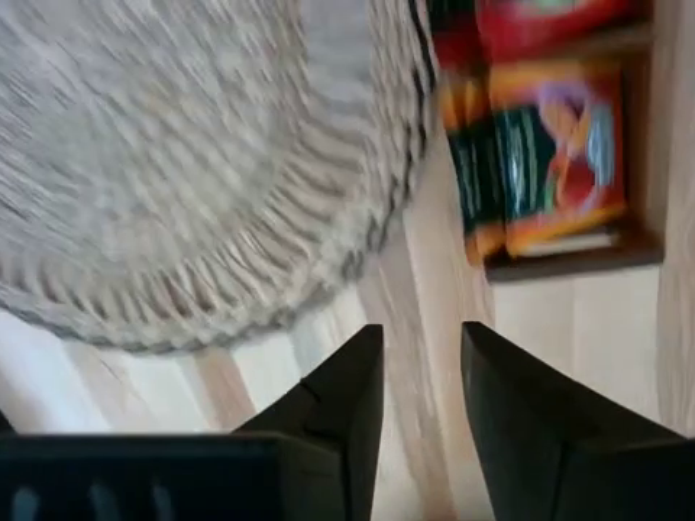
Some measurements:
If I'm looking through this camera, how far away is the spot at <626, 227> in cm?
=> 18.6
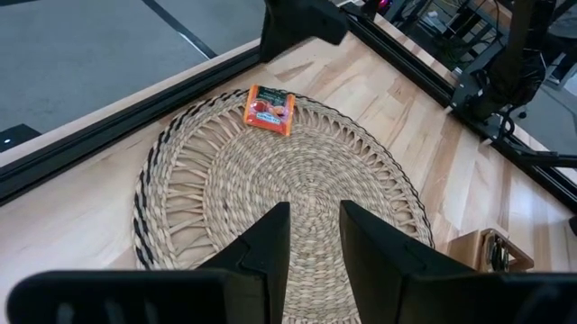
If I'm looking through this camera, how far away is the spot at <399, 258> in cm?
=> 6.4
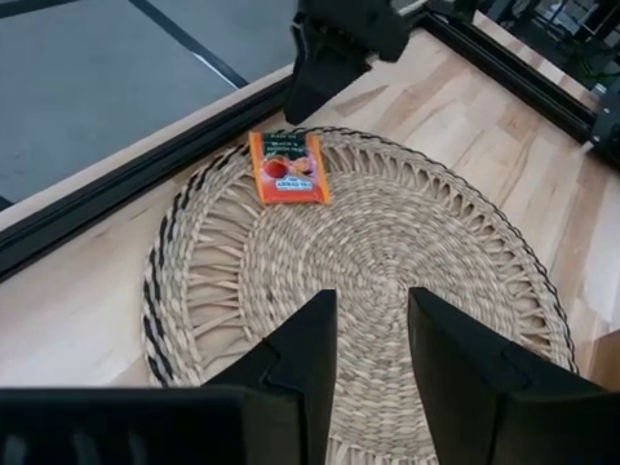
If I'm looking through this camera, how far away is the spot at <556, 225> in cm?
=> 47.3
